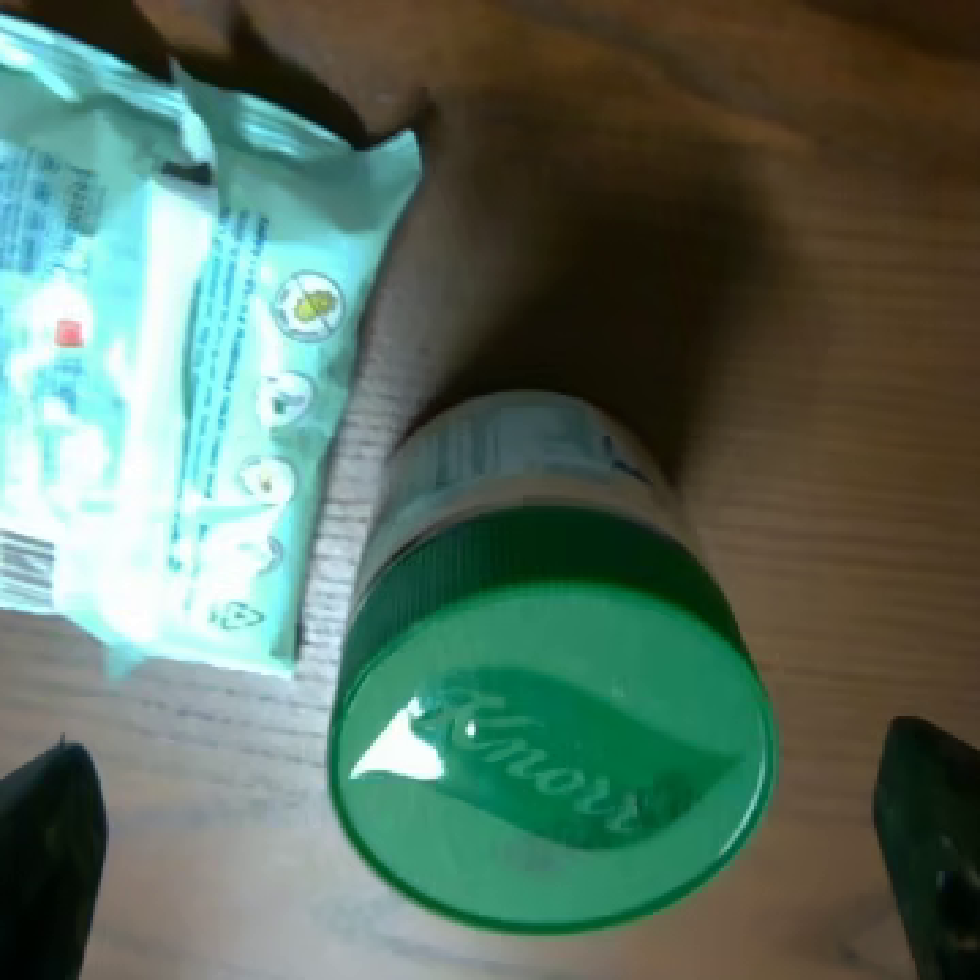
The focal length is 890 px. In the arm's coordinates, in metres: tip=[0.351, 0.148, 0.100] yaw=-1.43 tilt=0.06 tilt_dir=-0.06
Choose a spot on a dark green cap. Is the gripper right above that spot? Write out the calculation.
Dark green cap: at (553, 733)
Where the gripper would land: (468, 664)
Error right in the image ~ 0.013 m
Error up in the image ~ -0.011 m
Image right, in the arm's axes = (cos(yaw), sin(yaw)) = (cos(-1.43), sin(-1.43)) = (0.140, -0.990)
Image up, in the arm's axes = (-sin(yaw), cos(yaw)) = (0.990, 0.140)
Move = error right * image right + error up * image up = 0.013 * (0.140, -0.990) + (-0.011) * (0.990, 0.140) = (-0.009, -0.014) m
New position = tip + move = (0.351, 0.148) + (-0.009, -0.014) = (0.342, 0.134) m
Distance to move = sqrt((-0.009)**2 + (-0.014)**2) = 0.017 m
Lined up (within 0.02 m)? 0.017 < 0.02, so yes
